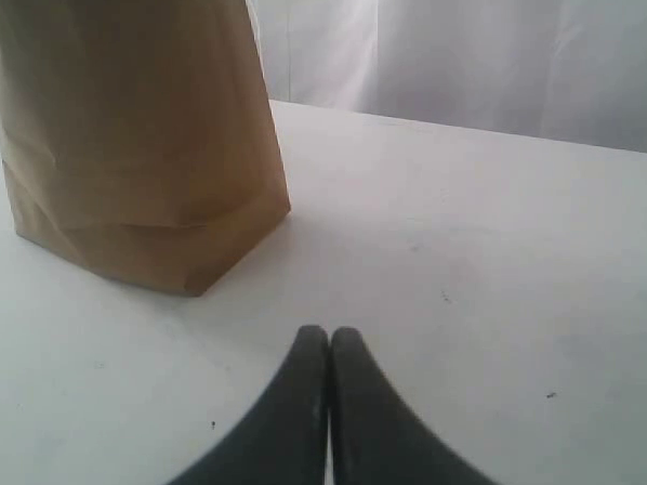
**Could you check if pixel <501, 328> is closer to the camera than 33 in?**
Yes

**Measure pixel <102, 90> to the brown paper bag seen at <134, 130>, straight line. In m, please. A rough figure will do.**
0.03 m

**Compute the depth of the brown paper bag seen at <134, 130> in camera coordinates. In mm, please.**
328 mm

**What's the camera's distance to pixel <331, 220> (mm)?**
518 mm

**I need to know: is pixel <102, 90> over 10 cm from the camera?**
Yes

